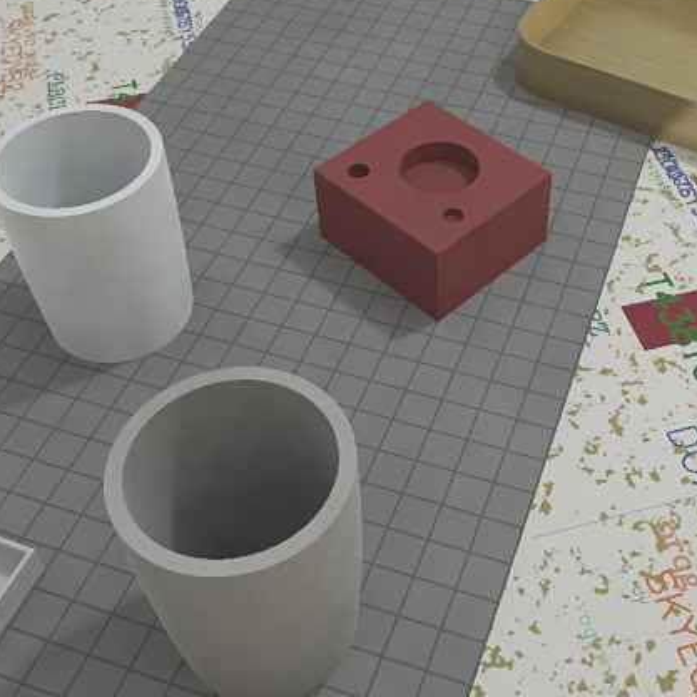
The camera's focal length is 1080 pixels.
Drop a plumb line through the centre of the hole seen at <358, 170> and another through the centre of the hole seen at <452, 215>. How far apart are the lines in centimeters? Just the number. 4.5
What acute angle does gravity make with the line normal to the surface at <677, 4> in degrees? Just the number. 0
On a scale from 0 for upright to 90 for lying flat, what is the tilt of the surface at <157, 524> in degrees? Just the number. 2
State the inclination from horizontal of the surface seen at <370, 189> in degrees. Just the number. 0
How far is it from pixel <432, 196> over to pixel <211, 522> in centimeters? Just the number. 15.1
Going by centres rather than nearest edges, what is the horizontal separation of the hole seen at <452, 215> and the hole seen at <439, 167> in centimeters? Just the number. 2.9
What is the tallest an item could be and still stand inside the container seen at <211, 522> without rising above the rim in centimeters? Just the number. 8.0
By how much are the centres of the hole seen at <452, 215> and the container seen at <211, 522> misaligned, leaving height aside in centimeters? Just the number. 15.4
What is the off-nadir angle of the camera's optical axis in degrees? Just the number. 41
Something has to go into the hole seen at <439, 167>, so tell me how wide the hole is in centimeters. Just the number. 3.2
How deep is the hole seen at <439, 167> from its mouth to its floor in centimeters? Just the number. 1.0
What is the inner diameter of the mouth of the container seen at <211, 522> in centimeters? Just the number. 5.5
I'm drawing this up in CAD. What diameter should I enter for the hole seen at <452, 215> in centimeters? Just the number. 0.8
